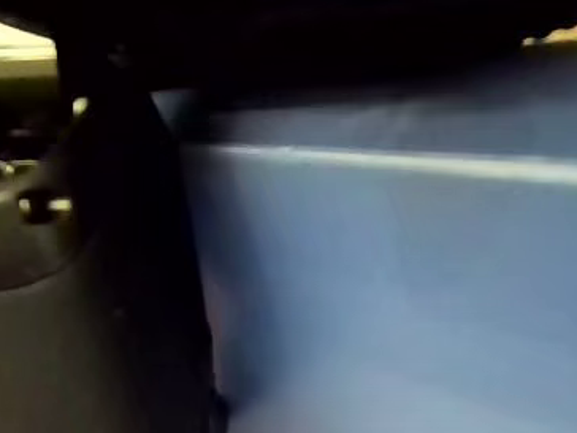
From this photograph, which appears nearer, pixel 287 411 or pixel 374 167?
pixel 374 167

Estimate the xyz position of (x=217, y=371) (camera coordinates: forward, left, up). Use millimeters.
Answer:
(91, 14, -30)

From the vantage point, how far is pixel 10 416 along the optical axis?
63mm

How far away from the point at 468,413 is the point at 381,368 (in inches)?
0.56

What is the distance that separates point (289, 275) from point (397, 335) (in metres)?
0.019

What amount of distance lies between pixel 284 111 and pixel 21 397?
5.2cm

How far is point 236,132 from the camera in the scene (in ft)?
0.220

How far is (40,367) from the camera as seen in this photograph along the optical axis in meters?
0.058

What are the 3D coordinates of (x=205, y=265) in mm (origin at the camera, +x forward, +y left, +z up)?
(81, 14, -8)

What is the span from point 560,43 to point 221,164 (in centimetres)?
5.0

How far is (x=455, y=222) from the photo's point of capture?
2.42 inches

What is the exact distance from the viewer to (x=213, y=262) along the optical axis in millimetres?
80

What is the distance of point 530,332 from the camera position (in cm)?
6.2

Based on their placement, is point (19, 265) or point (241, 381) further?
point (241, 381)

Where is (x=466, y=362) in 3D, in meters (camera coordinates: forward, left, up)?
(0.069, -0.026, -0.021)

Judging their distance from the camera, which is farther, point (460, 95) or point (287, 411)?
point (287, 411)

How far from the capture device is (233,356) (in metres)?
0.089

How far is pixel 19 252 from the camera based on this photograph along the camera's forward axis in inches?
1.99

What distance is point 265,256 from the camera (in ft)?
0.248
